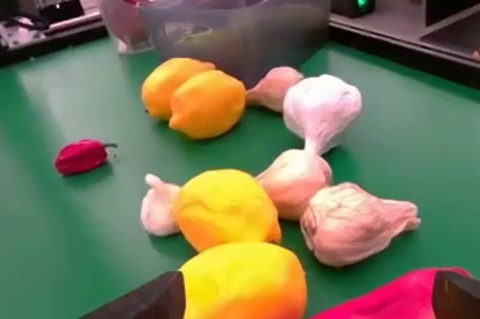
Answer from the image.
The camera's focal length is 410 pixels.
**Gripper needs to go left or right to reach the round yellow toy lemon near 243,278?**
Left

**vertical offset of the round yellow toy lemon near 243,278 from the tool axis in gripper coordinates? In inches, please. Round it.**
1 in down

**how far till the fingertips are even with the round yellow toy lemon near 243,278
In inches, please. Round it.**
2 in

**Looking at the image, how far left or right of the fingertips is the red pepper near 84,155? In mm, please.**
158 mm to the left

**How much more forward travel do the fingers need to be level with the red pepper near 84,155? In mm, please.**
230 mm

